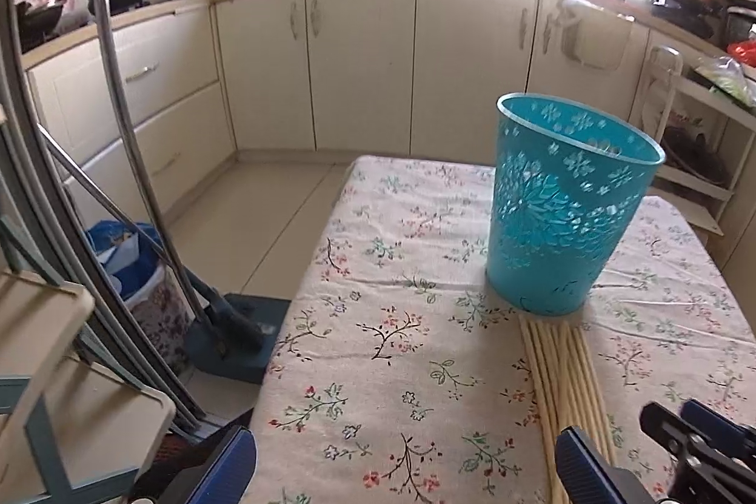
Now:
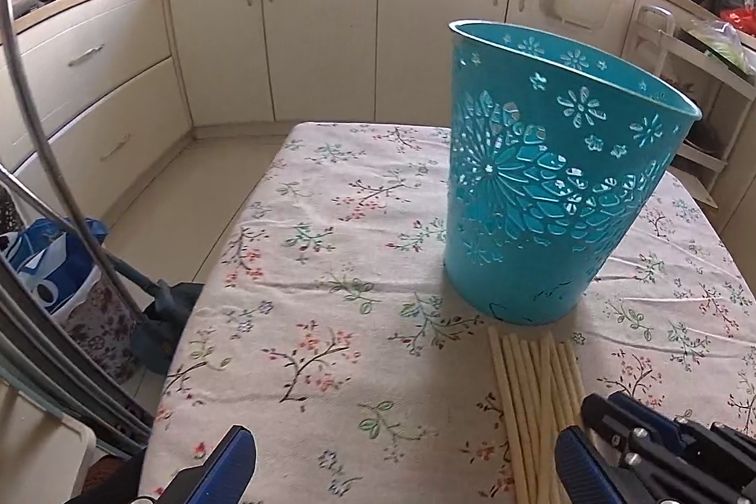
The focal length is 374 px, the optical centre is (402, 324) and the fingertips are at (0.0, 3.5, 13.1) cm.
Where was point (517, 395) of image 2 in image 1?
[542, 361]
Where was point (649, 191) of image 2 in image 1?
[627, 216]
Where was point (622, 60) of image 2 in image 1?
[619, 117]
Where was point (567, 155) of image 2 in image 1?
[570, 194]
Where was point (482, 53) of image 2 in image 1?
[520, 127]
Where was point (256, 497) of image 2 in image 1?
[355, 422]
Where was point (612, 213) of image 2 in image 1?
[601, 231]
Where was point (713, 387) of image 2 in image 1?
[694, 368]
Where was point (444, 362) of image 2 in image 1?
[488, 337]
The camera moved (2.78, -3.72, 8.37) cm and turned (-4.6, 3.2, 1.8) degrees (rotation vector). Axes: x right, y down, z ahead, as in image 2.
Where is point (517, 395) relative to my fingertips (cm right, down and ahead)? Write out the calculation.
Match in image 1: (542, 361)
Lens distortion: small
Corrected for the turn = (542, 361) rotated by (4.6, -3.2, -1.8) degrees = (519, 326)
Shift in y = 326 - 395 = -69 px
Pixels from centre = 326 - 324 = 2 px
Depth = (focal length × move down - pixels from centre × move ahead) / shift = (374 × (-3.72) - 2 × 8.37) / (-69) = (-1391.28 - 16.74) / (-69) = -1408.02 / (-69) = 20.4 cm
Right of the camera ≈ 6.6 cm
Down from the camera ≈ 4.0 cm
Offset = (right, down, depth) - fingertips = (6.6, 4.0, 20.4) - (0.0, 3.5, 13.1) = (6.6, 0.5, 7.3) cm
Would the fingertips close on that exact spot? no
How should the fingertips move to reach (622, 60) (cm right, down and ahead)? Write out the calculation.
Match in image 1: (619, 117)
Lens distortion: too large to triangulate
Depth ≈ 15.8 cm
Right of the camera ≈ 13.6 cm
Down from the camera ≈ -16.4 cm
Offset = (right, down, depth) - fingertips = (13.6, -16.4, 15.8) - (0.0, 3.5, 13.1) = (13.6, -19.9, 2.7) cm
Would the fingertips close on that exact spot? no
